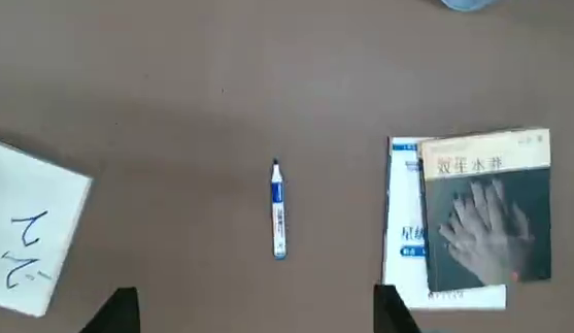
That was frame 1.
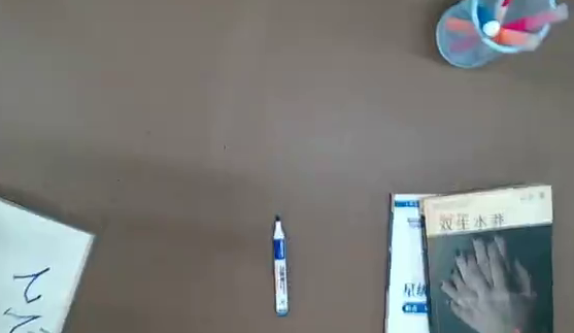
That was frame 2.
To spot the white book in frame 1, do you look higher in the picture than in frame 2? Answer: Yes.
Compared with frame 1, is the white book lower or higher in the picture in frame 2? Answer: Lower.
